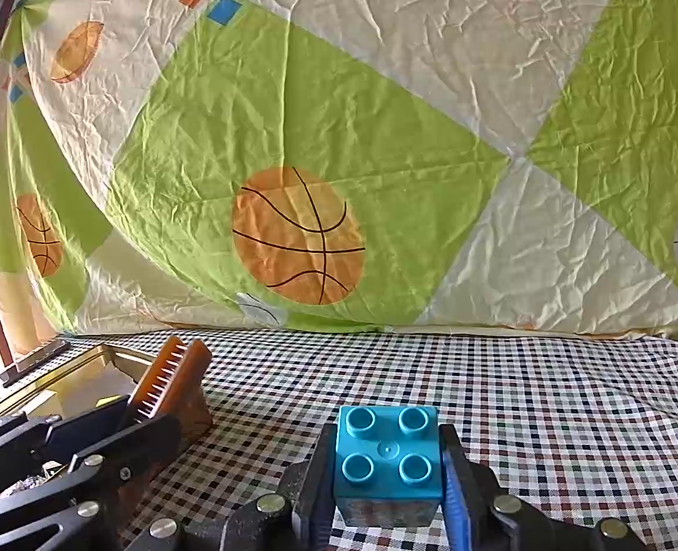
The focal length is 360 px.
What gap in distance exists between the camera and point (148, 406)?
144 mm

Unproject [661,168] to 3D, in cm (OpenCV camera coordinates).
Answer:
(36.3, -15.0, 28.5)

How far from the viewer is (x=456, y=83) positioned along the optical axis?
32.8cm

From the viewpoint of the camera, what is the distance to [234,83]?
37.2 cm

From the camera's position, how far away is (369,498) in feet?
0.27

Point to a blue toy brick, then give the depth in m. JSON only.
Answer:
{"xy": [387, 460], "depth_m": 0.090}

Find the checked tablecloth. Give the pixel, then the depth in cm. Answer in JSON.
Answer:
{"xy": [588, 436], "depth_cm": 20.7}

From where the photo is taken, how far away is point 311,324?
444 millimetres

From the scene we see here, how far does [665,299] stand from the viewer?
0.31 metres

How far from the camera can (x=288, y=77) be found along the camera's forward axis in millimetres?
360

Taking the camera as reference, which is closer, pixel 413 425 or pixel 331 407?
pixel 413 425

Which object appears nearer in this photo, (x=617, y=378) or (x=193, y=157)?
(x=617, y=378)

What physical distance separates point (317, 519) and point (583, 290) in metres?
0.39

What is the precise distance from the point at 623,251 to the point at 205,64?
0.54 metres

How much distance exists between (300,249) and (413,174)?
0.15 metres

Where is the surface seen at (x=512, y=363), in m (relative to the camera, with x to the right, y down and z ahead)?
(0.175, 0.086, 0.330)

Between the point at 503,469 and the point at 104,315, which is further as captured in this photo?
the point at 104,315

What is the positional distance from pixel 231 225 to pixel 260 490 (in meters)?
0.30

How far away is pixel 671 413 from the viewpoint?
20.1cm
